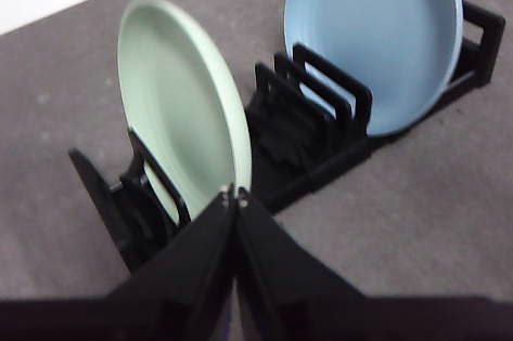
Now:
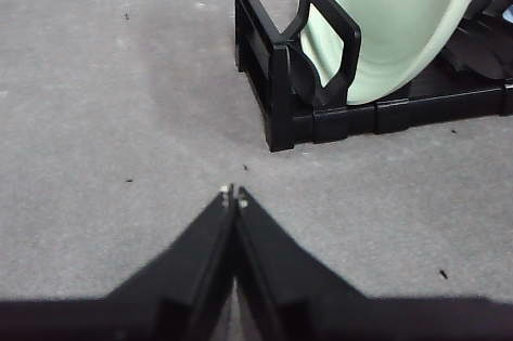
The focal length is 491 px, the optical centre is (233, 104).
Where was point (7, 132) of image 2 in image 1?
out of view
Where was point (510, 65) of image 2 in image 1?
[308, 150]
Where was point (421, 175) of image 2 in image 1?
hidden
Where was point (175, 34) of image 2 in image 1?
[31, 184]
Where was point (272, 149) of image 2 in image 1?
hidden
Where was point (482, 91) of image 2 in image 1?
[292, 184]
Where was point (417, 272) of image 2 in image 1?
out of view
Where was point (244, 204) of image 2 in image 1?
on the gripper
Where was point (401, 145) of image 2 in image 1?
hidden
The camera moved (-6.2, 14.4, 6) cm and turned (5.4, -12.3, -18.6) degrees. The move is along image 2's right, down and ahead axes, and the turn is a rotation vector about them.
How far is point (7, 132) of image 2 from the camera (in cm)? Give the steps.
Match in image 1: out of view, so can't triangulate
Depth: about 34.3 cm
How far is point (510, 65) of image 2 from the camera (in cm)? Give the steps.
Match in image 1: (308, 150)
Lens distortion: small
Without the rotation = (308, 150) rotated by (-5.4, 12.3, 18.6) degrees = (393, 241)
Disparity in y = 241 - 65 = 176 px
Pixels from centre = 241 - 104 = 137 px
Depth = (focal length * move down - pixels from centre * move ahead) / disparity = (491 * 14.4 - 137 * 6) / 176 = (7070.4 - 822) / 176 = 6248.4 / 176 = 35.5 cm
